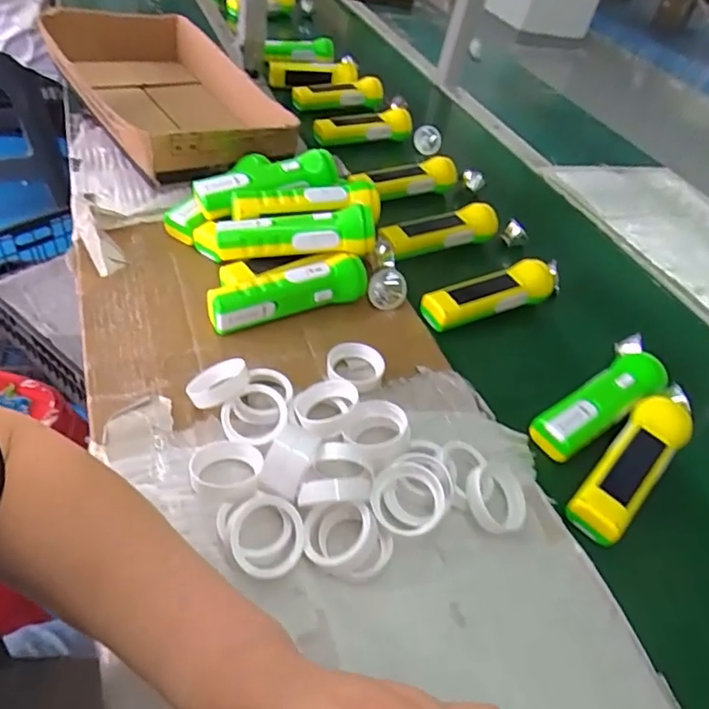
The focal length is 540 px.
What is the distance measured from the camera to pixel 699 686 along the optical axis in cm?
51.1

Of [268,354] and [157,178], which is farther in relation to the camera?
[157,178]

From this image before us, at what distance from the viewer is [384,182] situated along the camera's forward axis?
2.316 ft

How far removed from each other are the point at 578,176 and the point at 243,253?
1.783ft

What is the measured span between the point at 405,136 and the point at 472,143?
0.37 metres

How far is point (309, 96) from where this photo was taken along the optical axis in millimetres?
850

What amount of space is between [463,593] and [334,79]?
78.2 cm

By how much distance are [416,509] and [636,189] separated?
628 millimetres

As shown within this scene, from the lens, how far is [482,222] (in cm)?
65.9

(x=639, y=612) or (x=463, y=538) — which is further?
(x=639, y=612)

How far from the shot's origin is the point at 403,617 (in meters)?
0.37

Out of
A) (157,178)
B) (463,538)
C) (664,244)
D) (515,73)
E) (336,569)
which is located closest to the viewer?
(336,569)

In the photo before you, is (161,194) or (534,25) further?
(534,25)

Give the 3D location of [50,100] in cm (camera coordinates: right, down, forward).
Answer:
(-93.4, -78.1, 165.4)

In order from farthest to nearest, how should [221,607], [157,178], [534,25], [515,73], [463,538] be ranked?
[534,25] → [515,73] → [157,178] → [463,538] → [221,607]

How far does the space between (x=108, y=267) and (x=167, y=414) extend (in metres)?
0.20

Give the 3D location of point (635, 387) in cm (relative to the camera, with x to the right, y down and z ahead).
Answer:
(25.8, 3.0, 49.4)

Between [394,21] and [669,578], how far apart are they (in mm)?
1117

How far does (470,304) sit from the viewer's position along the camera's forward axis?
0.56m

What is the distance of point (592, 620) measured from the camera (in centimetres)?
37.3

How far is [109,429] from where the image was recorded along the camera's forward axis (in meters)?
0.43

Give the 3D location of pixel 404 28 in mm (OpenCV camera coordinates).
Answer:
(104, -677, 1119)

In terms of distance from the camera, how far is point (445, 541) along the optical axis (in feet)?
1.32
